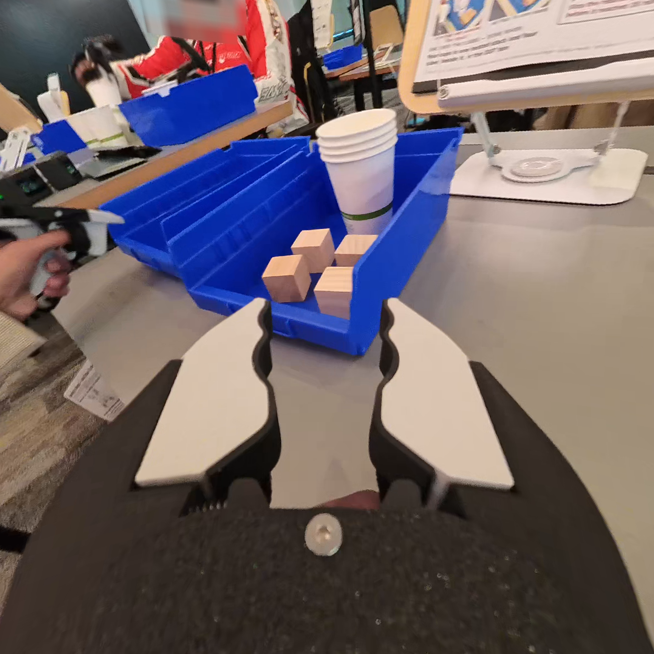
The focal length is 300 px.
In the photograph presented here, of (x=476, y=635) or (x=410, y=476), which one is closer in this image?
(x=476, y=635)

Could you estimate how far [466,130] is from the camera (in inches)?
98.37

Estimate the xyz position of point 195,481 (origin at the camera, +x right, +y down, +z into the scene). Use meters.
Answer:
(-0.026, 0.031, 0.061)

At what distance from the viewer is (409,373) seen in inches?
3.40

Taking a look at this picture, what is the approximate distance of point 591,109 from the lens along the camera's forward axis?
3.847 feet

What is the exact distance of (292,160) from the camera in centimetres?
41.7

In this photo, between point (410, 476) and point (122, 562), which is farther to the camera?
point (410, 476)

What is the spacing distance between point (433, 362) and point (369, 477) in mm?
143

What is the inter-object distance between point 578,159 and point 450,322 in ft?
1.194

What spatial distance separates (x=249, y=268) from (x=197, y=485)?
1.137 feet

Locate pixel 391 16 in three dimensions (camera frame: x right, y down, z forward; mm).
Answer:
(447, -2162, 2090)

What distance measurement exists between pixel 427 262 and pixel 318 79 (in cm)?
145.2

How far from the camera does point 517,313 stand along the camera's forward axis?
27.1cm

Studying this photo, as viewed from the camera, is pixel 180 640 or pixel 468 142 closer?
pixel 180 640

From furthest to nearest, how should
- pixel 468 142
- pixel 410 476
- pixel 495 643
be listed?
1. pixel 468 142
2. pixel 410 476
3. pixel 495 643

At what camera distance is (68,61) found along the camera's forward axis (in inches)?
107.94

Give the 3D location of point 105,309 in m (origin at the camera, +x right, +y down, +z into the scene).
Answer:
(-0.324, -0.026, 0.446)

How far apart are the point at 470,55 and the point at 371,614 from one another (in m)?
0.480

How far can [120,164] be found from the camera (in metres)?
0.643

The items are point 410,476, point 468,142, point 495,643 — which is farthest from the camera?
point 468,142

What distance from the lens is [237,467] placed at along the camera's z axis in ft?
0.217

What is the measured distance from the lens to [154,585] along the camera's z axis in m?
0.044

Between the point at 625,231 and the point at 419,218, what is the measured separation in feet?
0.716
